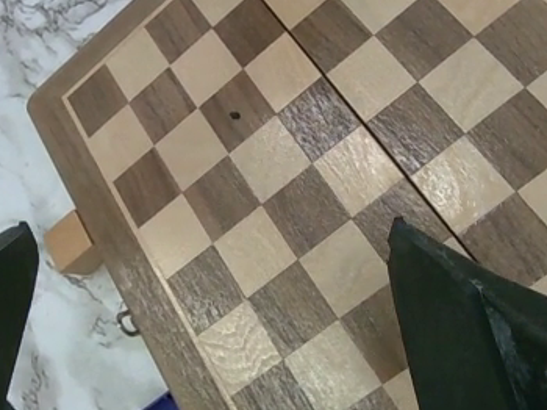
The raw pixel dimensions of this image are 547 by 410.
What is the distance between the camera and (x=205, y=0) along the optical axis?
31.2 centimetres

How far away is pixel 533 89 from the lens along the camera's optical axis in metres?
0.249

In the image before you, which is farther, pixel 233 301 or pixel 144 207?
pixel 144 207

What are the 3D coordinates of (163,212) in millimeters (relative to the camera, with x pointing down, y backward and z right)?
(3, -302, -55)

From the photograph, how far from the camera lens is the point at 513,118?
250 mm

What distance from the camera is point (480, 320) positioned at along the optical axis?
0.095 m

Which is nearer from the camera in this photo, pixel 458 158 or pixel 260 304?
pixel 458 158

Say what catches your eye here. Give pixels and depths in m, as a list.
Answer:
- chessboard (388, 17): 0.275 m

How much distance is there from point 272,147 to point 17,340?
0.552 feet

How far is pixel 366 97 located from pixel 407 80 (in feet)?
0.062

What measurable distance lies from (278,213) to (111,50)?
0.137 m

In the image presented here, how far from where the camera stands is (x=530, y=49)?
0.252 metres

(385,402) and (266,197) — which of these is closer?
(385,402)

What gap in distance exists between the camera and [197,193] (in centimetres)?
29.7

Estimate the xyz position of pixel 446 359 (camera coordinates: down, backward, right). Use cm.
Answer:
(2.7, -11.2, 3.0)

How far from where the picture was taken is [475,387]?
9.9 cm

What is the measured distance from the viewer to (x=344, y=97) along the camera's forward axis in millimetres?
276

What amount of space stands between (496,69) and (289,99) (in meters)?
0.090
